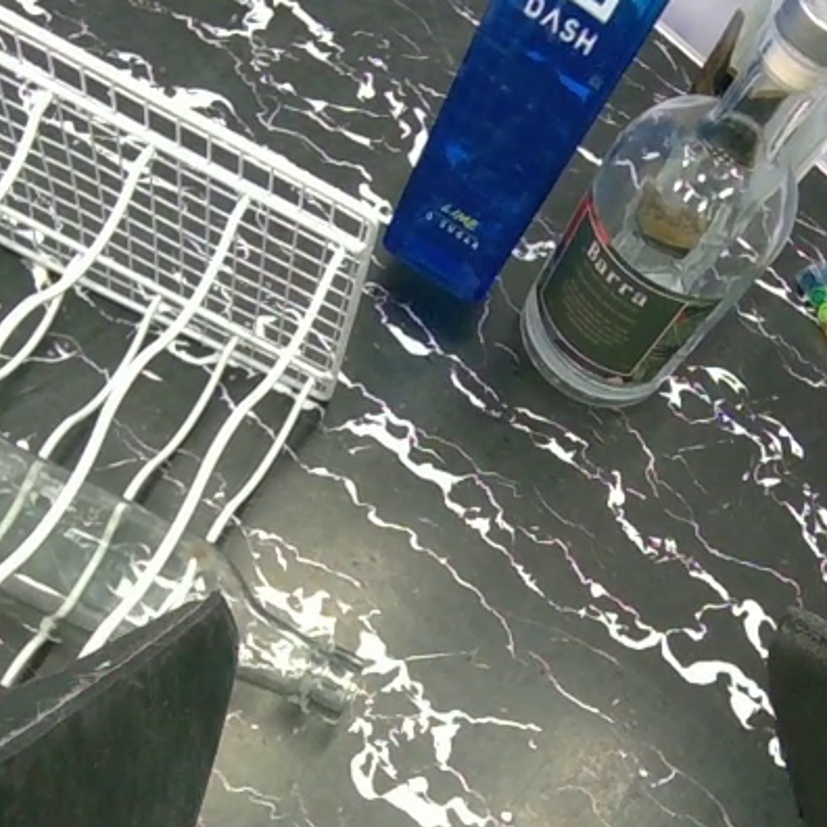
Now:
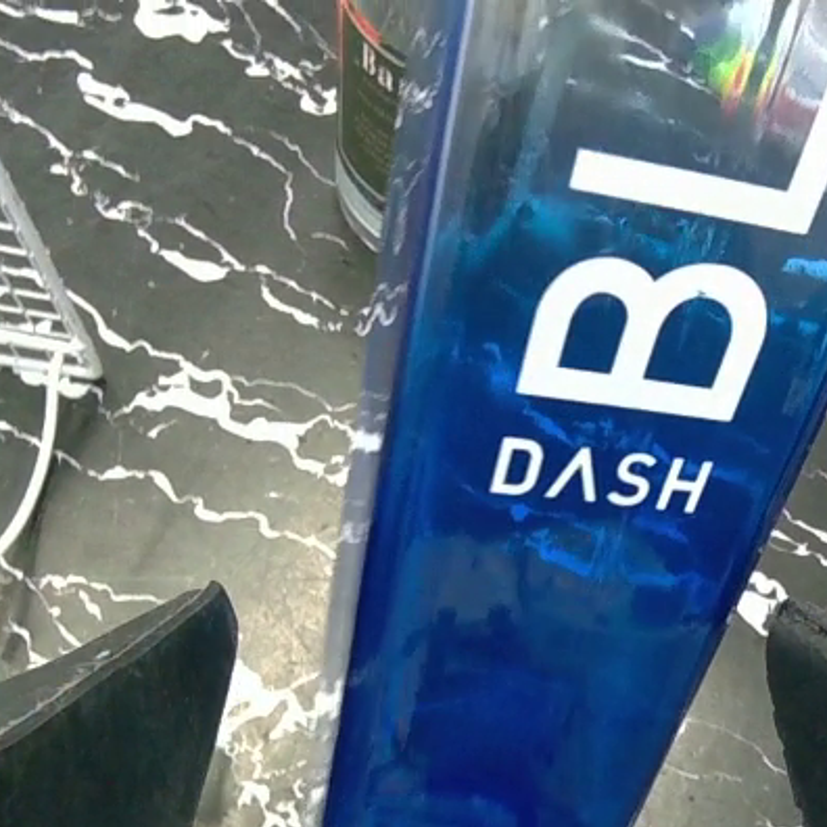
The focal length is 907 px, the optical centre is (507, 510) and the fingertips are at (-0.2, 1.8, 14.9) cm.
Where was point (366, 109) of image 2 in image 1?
[581, 285]
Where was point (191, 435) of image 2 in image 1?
[377, 460]
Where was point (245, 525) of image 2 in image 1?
[400, 535]
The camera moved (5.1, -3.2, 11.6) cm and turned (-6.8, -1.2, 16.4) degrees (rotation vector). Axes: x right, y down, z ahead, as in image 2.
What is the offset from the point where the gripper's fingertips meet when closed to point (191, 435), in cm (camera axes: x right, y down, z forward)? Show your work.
In image 1: (377, 460)
Lens distortion: small
Without the rotation = (377, 460) rotated by (6.8, 1.2, -16.4) degrees = (370, 389)
Shift in x = 370 - 191 = 179 px
Pixels from centre = 370 - 507 = -137 px
Depth = (focal length · move right - pixels from centre · move ahead) / shift = (907 · 5.1 - (-137) · 11.6) / 179 = (4625.7 - (-1589.2)) / 179 = 6214.9 / 179 = 34.7 cm
Right of the camera = (x - centre x) · depth / focal length = (191 - 507) · 34.7 / 907 = -12.1 cm
Down from the camera = (y - centre y) · depth / focal length = (435 - 510) · 34.7 / 907 = -2.9 cm
From the fingertips = (right, down, depth) - fingertips = (-12.1, -2.9, 34.7) - (-0.2, 1.8, 14.9) = (-11.9, -4.7, 19.8) cm
If I closed now, would that point be between the fingertips? no
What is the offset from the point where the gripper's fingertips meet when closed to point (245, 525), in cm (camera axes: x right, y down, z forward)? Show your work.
In image 1: (400, 535)
Lens distortion: small
Without the rotation = (400, 535) rotated by (6.8, 1.2, -16.4) degrees = (415, 455)
Shift in x = 415 - 245 = 170 px
Pixels from centre = 415 - 507 = -92 px
Depth = (focal length · move right - pixels from centre · move ahead) / shift = (907 · 5.1 - (-92) · 11.6) / 170 = (4625.7 - (-1067.2)) / 170 = 5692.9 / 170 = 33.5 cm
Right of the camera = (x - centre x) · depth / focal length = (245 - 507) · 33.5 / 907 = -9.7 cm
Down from the camera = (y - centre y) · depth / focal length = (525 - 510) · 33.5 / 907 = 0.6 cm
From the fingertips = (right, down, depth) - fingertips = (-9.7, 0.6, 33.5) - (-0.2, 1.8, 14.9) = (-9.5, -1.2, 18.6) cm
If I closed now, would that point be between the fingertips? no
